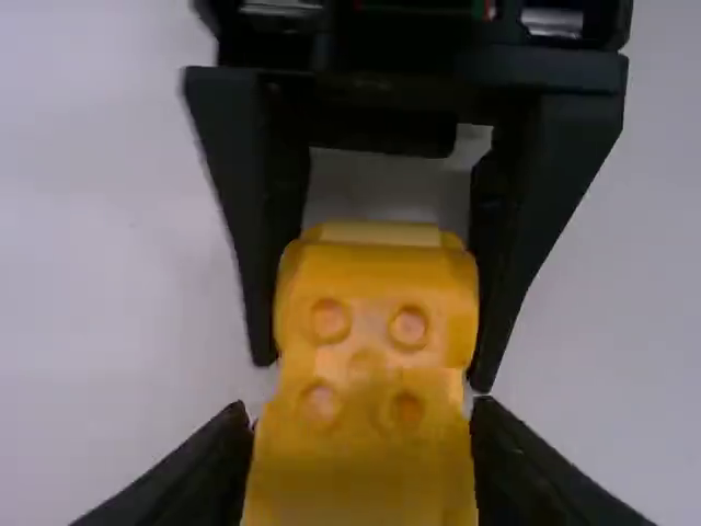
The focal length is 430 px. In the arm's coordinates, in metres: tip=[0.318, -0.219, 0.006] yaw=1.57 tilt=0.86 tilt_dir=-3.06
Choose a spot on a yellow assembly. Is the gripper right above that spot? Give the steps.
Yellow assembly: pixel (367, 379)
Where the gripper would land: (362, 422)
Gap right in the picture: about 0.002 m
Gap up in the picture: about 0.009 m
Picture right, in the arm's axes = (cos(yaw), sin(yaw)) = (cos(1.57), sin(1.57)) = (0.001, 1.000)
Picture up, in the arm's axes = (-sin(yaw), cos(yaw)) = (-1.000, 0.001)
Move = gap right * picture right + gap up * picture up = 0.002 * (0.001, 1.000) + 0.009 * (-1.000, 0.001) = (-0.009, 0.002) m
Goal = tip + move = (0.318, -0.219) + (-0.009, 0.002) = (0.309, -0.217) m
Distance to move = sqrt((-0.009)^2 + 0.002^2) = 0.009 m
Lined up (within 0.02 m)? 0.009 < 0.02, so yes
